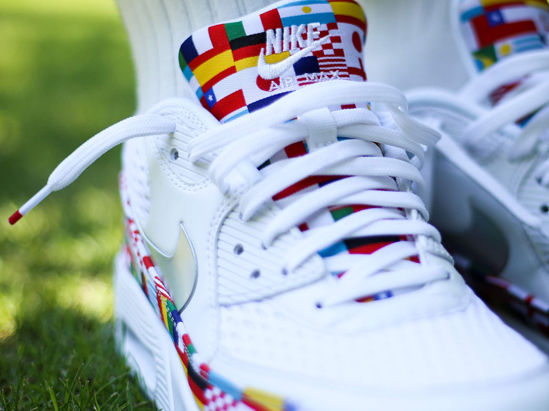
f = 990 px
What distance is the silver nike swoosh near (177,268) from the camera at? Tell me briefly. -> Depth: 368 mm.
